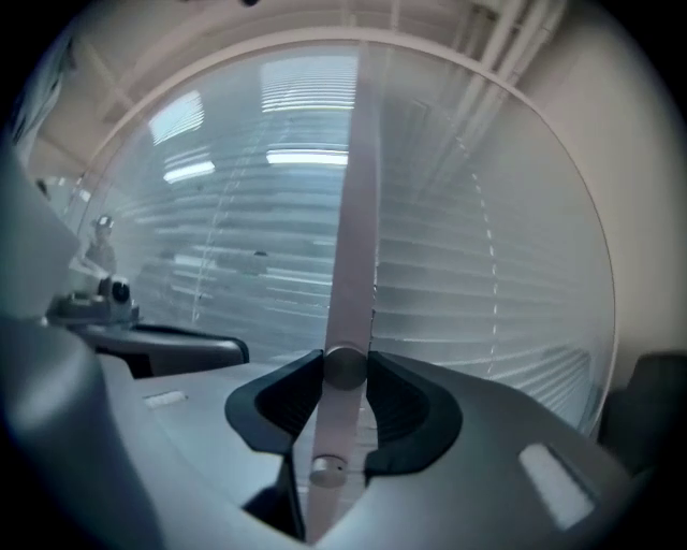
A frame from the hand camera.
Prompt: The surface at (247, 305) from the surface at (451, 250), distance?
Response: 0.219 m

Prompt: Which is at less depth: the surface at (282, 158) or the surface at (451, 250)?
Response: the surface at (451, 250)

Prompt: Let me know the depth of the surface at (409, 260).
Response: 0.148 m

